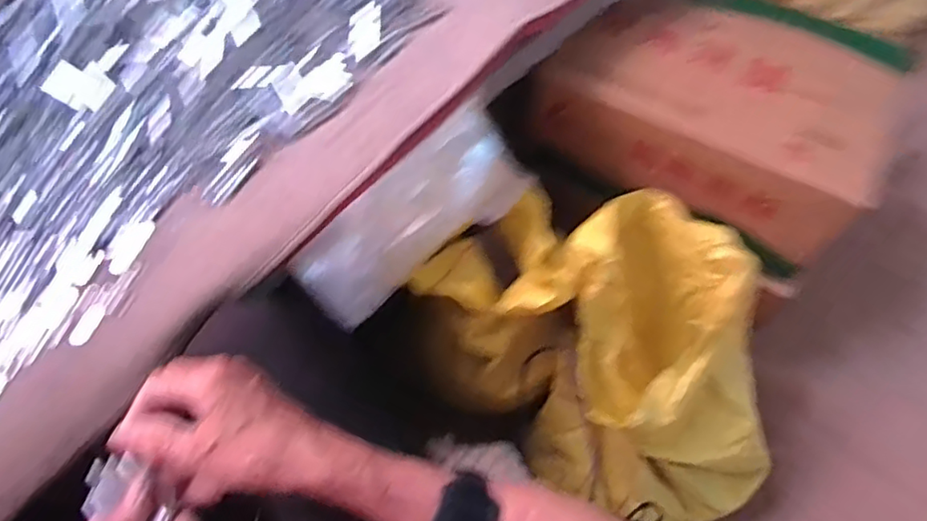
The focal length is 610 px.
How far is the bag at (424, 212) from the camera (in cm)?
61.5
